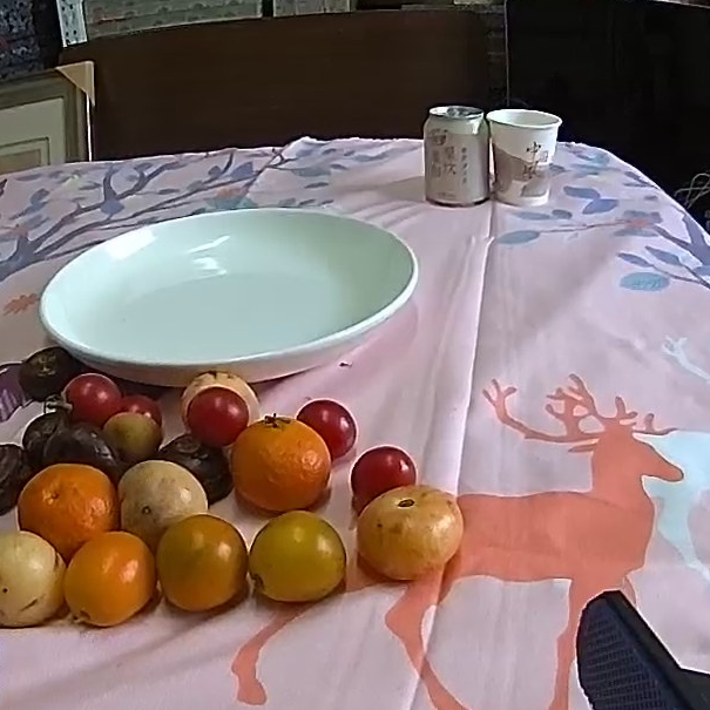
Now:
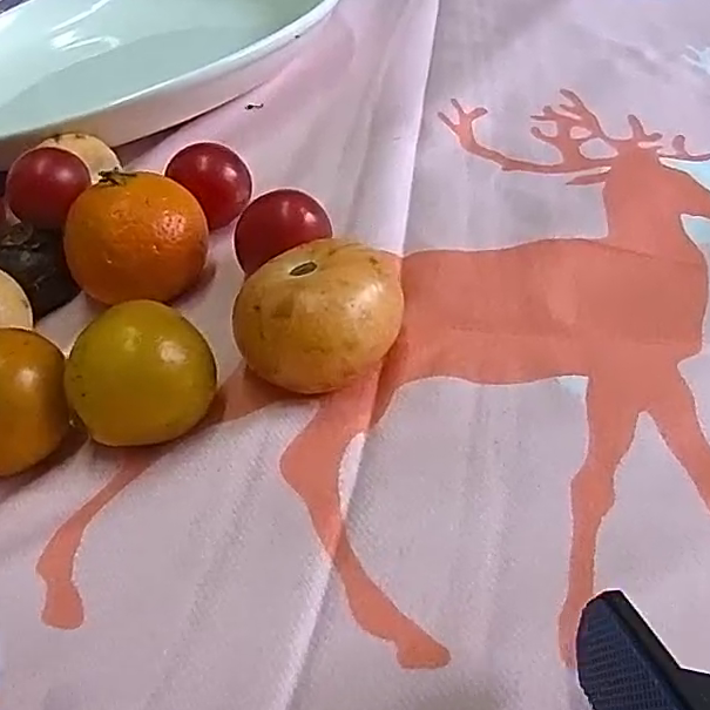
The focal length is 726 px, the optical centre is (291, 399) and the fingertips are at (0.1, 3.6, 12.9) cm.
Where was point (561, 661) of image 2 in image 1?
out of view
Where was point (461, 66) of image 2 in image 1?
[498, 351]
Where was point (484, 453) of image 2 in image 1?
[505, 622]
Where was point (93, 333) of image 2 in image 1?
[273, 529]
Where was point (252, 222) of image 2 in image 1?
[367, 466]
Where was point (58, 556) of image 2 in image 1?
[244, 663]
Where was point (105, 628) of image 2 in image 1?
[278, 705]
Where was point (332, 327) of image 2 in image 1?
[424, 540]
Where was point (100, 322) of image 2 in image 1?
[276, 522]
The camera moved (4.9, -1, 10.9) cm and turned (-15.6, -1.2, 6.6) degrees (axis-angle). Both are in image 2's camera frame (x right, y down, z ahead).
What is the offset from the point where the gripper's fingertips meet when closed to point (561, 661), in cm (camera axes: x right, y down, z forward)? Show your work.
Match in image 1: out of view, so can't triangulate
Depth: about 12.2 cm
Right of the camera: about 5.0 cm
Down from the camera: about 4.9 cm
From the fingertips = (right, down, depth) - fingertips = (5.0, 4.9, 12.2) - (0.1, 3.6, 12.9) = (4.9, 1.3, -0.7) cm
Is that point where the fingertips would close? maybe
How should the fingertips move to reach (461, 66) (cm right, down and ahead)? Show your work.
Match in image 1: (498, 351)
Lens distortion: too large to triangulate
Depth: about 29.4 cm
Right of the camera: about 7.6 cm
Down from the camera: about -14.9 cm
From the fingertips = (right, down, depth) - fingertips = (7.6, -14.9, 29.4) - (0.1, 3.6, 12.9) = (7.5, -18.5, 16.5) cm
Is that point where the fingertips would close? no
